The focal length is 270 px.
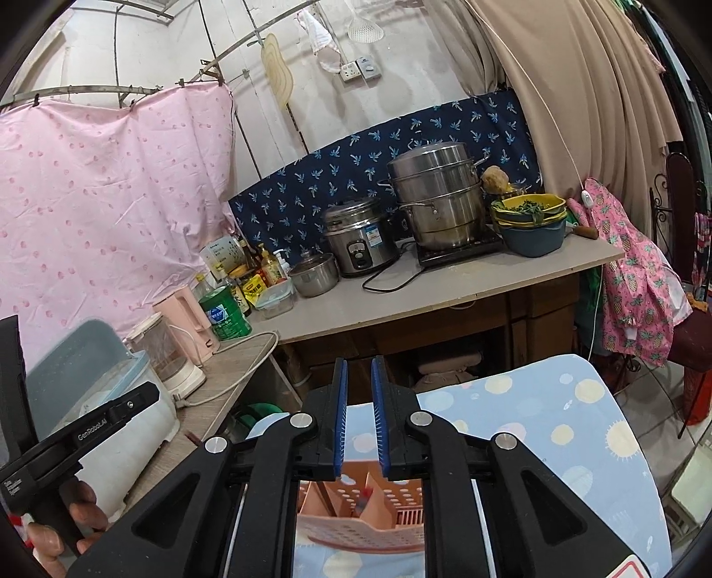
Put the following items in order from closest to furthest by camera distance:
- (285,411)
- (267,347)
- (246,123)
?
(267,347)
(285,411)
(246,123)

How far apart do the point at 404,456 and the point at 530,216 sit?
732mm

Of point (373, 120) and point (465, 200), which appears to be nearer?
point (465, 200)

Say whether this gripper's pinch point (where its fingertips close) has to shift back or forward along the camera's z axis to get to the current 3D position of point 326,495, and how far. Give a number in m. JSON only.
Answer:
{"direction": "forward", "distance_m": 0.123}

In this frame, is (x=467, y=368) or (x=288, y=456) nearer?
(x=288, y=456)

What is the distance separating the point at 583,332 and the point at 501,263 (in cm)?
47.5

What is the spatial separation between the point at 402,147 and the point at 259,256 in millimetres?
800

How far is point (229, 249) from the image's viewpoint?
4.000ft

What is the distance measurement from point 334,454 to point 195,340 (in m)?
0.83

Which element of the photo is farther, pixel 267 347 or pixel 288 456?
pixel 267 347

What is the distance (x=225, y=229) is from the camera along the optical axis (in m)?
1.24

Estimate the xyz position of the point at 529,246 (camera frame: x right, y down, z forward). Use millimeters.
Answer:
(484, -147, 660)

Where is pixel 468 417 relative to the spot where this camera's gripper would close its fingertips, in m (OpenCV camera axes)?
(0.171, 0.146, 0.245)

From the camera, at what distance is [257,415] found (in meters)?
0.77

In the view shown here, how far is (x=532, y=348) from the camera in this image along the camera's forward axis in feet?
2.65

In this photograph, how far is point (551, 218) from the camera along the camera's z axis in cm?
58.2

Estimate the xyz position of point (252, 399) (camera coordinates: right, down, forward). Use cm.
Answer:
(-35.7, 34.3, 85.0)

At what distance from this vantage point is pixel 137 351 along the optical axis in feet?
1.77

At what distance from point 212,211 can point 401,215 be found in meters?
0.86

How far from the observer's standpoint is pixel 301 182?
114.6 cm

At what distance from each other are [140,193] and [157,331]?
570mm

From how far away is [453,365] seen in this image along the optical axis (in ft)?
3.69

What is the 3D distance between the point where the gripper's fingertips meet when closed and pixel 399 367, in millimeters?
946

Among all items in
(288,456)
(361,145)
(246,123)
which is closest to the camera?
(288,456)

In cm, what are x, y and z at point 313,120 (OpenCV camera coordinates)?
(-20.6, -84.1, 109.4)

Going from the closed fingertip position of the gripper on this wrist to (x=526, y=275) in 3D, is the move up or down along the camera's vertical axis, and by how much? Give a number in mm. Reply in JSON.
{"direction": "up", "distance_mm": 96}

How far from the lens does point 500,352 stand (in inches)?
36.14
